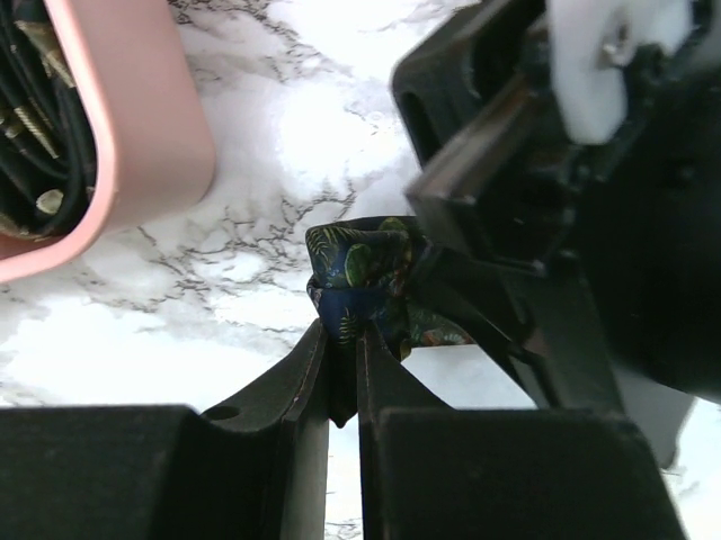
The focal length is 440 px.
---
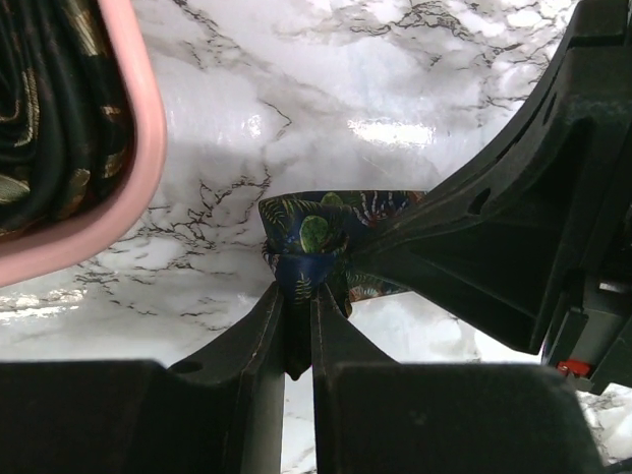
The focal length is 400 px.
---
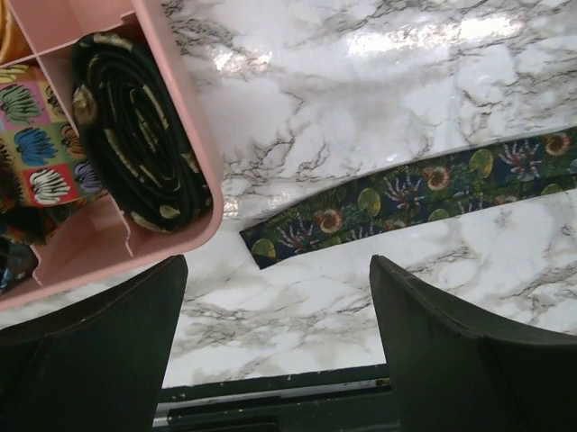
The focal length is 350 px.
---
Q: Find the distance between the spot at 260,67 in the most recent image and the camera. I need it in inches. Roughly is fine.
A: Looking through the camera, the spot at 260,67 in the most recent image is about 10 inches away.
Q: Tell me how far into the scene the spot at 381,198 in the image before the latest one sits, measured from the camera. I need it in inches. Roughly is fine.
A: The spot at 381,198 in the image before the latest one appears at a camera distance of 7 inches.
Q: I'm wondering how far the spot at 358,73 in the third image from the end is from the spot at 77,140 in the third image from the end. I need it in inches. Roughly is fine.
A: Measured point to point, the spot at 77,140 in the third image from the end and the spot at 358,73 in the third image from the end are 4 inches apart.
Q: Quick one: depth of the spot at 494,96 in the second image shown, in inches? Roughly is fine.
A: The spot at 494,96 in the second image shown has a depth from the camera of 9 inches.
